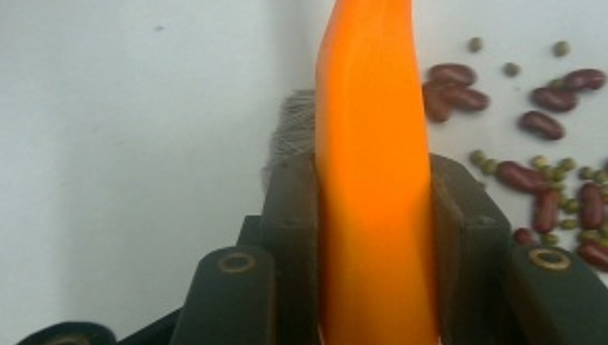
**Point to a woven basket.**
I don't see any woven basket in this image.

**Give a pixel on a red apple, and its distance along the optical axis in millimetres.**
I don't see any red apple in this image.

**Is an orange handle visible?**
yes

